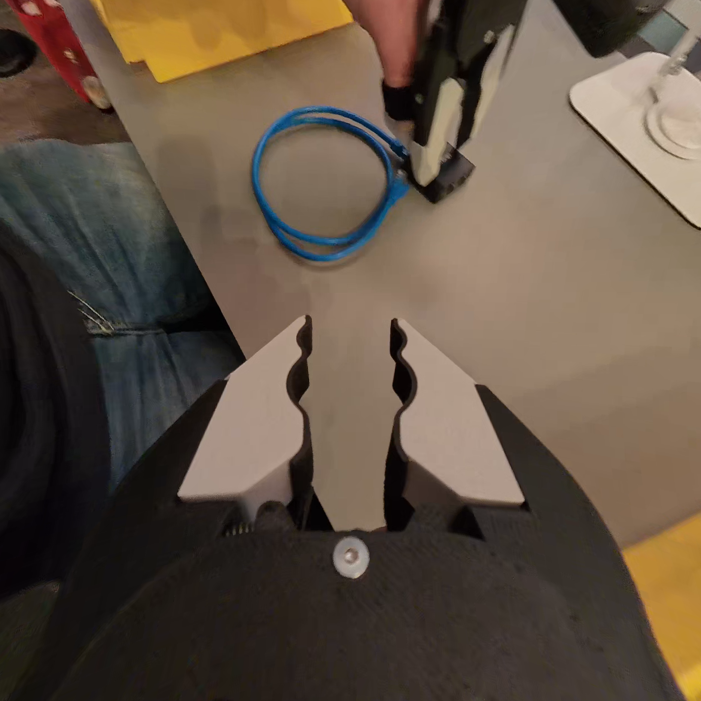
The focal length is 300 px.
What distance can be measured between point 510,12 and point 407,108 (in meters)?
0.076

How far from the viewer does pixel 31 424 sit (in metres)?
0.197

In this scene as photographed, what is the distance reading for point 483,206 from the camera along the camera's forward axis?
1.006 feet

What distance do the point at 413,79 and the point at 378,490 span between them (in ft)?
0.946

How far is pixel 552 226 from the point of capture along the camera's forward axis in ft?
0.997

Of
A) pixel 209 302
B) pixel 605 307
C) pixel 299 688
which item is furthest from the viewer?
pixel 209 302

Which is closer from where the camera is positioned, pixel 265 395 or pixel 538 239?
pixel 265 395

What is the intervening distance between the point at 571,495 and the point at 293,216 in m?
0.297

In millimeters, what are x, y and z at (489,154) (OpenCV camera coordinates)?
(149, -212, 325)

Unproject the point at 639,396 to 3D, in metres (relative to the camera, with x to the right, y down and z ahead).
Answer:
(0.246, 0.039, 0.259)

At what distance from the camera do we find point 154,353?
291 mm

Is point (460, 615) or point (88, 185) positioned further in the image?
point (88, 185)

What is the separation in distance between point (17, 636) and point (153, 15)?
0.466 m

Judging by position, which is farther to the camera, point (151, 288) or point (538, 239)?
point (151, 288)

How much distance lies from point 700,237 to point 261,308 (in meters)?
0.443

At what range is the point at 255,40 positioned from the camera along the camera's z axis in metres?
0.333

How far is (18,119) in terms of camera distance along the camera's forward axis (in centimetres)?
114.6

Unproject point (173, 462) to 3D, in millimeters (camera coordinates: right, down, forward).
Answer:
(-41, 26, 69)

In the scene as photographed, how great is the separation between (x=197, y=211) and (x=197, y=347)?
0.132 meters

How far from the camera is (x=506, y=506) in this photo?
0.062 meters

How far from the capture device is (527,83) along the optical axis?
1.173 ft

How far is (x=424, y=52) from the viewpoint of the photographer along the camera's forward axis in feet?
0.610

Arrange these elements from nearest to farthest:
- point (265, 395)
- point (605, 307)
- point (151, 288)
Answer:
point (265, 395) < point (605, 307) < point (151, 288)
